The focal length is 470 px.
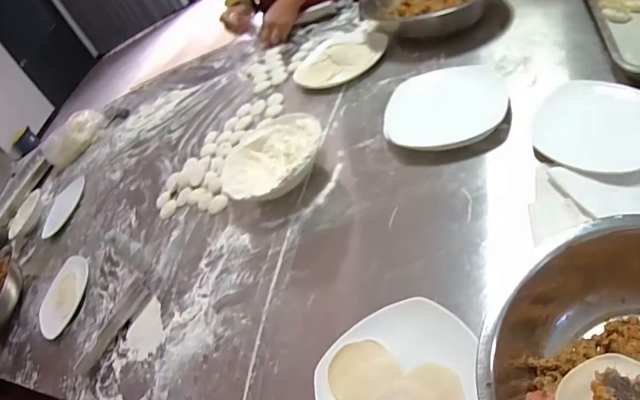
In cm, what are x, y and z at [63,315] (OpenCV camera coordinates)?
(-51.8, 17.8, 79.9)

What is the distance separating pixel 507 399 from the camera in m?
0.361

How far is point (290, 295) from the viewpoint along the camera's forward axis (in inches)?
23.20

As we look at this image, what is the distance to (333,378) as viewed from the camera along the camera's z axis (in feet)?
1.534

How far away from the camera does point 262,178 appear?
681 mm

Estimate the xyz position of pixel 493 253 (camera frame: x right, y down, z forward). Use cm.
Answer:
(19.1, 5.7, 48.6)

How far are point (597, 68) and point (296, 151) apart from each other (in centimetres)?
47.3

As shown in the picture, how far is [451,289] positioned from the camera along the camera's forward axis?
48.7 centimetres

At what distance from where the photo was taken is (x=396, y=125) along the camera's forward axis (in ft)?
2.215

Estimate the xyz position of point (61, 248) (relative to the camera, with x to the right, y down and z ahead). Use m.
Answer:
(-0.633, 0.069, 1.000)

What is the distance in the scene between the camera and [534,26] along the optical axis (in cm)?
76.7

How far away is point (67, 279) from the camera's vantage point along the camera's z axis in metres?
0.878

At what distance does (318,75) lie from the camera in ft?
2.816
